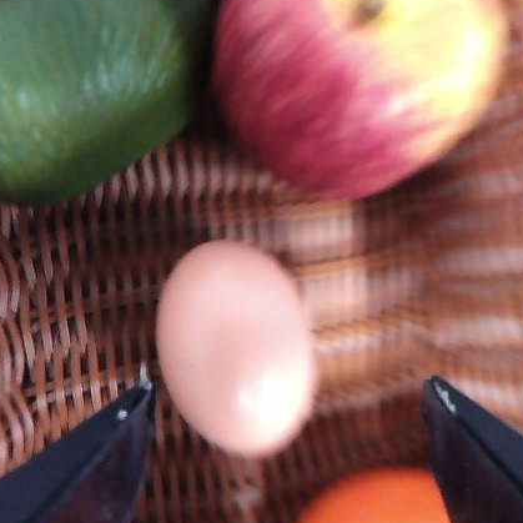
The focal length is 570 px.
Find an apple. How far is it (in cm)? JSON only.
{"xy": [361, 69], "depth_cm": 12.1}
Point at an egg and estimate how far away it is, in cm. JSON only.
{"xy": [235, 347], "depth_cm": 14.6}
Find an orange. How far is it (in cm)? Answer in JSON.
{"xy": [373, 516], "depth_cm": 14.7}
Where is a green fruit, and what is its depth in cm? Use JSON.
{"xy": [50, 80], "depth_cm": 12.7}
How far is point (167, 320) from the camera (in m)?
0.15
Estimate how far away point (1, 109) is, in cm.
12.7
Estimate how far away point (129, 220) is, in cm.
18.0
